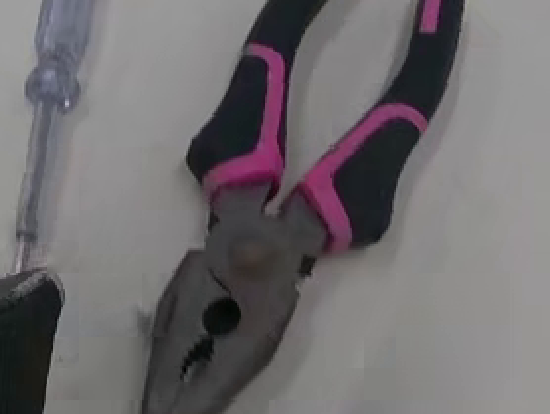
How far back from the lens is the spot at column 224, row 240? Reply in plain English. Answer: About 6.5 inches from the camera.
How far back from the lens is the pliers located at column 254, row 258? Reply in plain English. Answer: About 6.4 inches from the camera.
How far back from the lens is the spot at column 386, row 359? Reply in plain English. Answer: About 6.7 inches from the camera.
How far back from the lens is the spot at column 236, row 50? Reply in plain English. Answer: About 8.5 inches from the camera.
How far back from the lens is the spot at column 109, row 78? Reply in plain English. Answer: About 8.0 inches from the camera.
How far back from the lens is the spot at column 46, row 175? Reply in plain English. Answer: About 7.1 inches from the camera.
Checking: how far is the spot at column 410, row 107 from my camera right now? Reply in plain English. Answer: I'd estimate 7.6 inches.
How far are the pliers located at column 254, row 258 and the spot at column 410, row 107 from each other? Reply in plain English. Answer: It comes to 2.4 inches.
